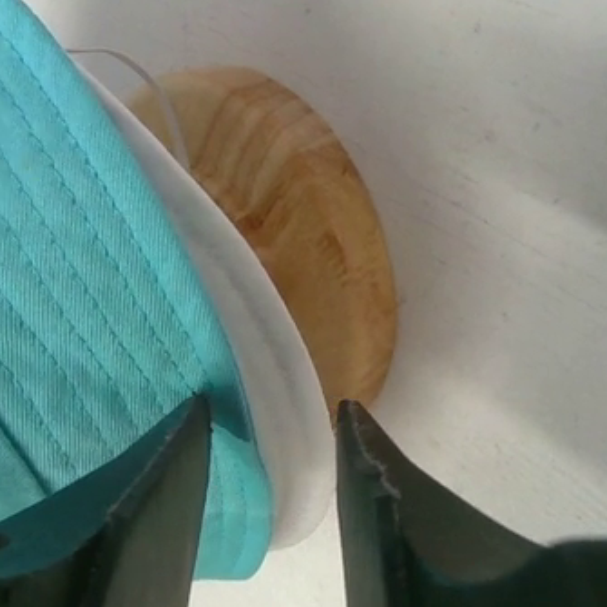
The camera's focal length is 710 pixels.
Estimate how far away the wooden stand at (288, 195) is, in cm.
24.4
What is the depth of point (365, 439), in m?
0.12
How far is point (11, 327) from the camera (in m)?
0.14
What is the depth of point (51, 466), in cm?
15.5
